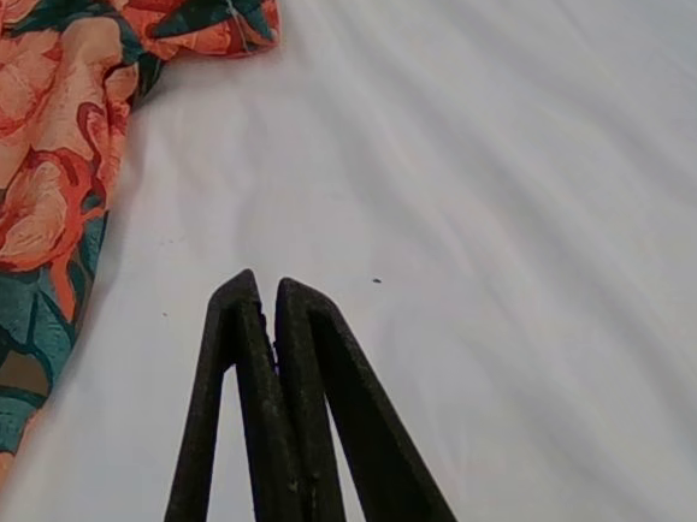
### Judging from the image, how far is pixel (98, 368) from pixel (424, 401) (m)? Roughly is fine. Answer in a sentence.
The straight-line distance between pixel (98, 368) and pixel (424, 401) is 0.13 m.

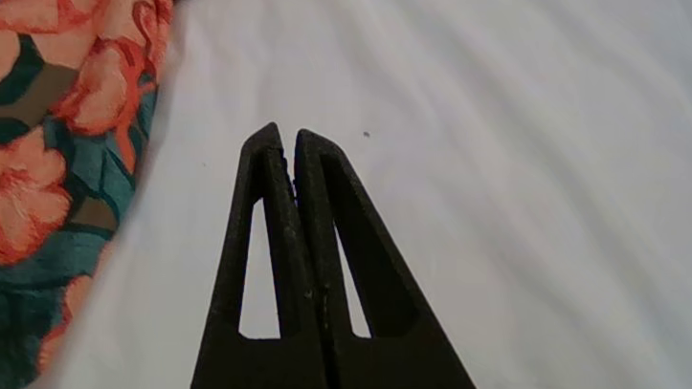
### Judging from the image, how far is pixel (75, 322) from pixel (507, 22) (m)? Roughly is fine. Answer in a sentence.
The straight-line distance between pixel (75, 322) and pixel (507, 22) is 0.31 m.

